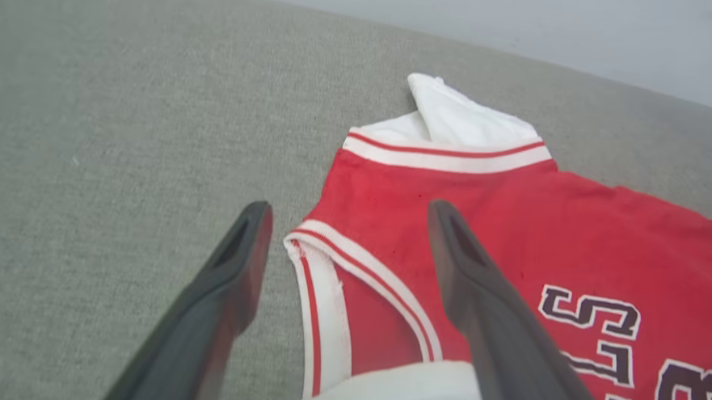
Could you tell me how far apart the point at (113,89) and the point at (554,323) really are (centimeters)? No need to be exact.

33 cm

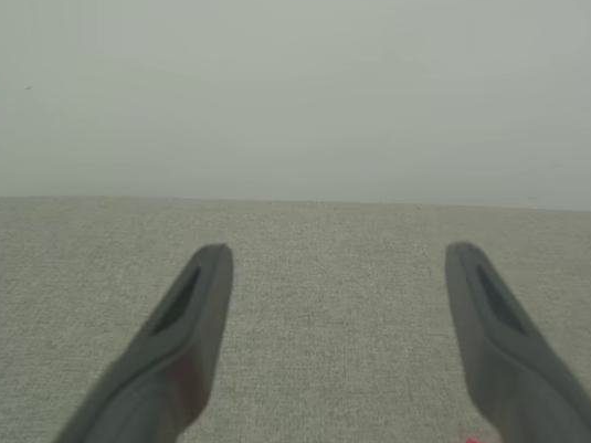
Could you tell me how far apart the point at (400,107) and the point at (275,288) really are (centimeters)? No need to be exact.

32 cm

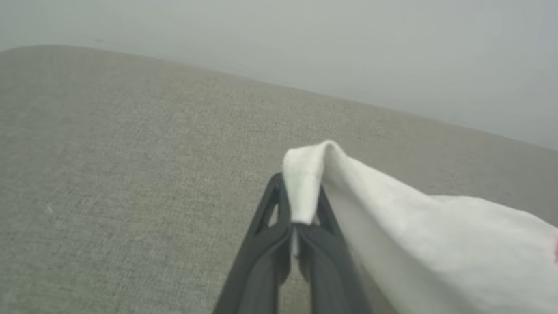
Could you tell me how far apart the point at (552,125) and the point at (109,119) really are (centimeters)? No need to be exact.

72 cm

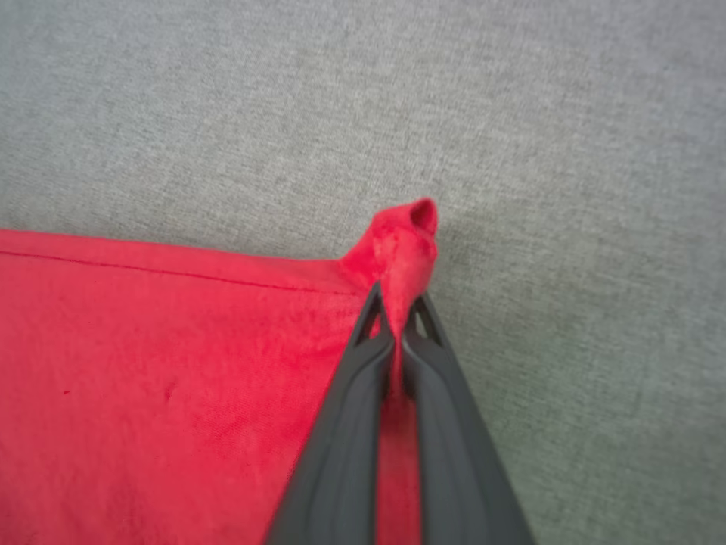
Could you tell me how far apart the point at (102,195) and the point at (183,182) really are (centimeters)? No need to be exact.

5 cm

